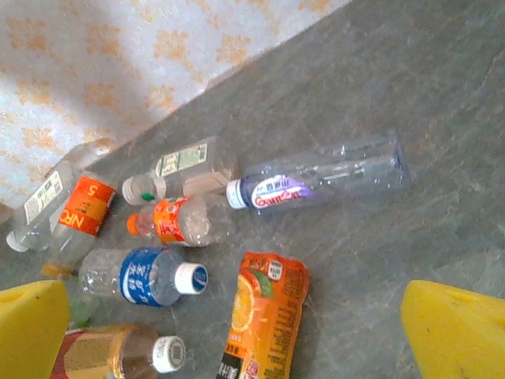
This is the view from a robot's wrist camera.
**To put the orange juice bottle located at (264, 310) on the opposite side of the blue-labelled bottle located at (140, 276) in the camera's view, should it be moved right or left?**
Left

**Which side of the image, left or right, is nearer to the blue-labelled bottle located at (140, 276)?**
Left

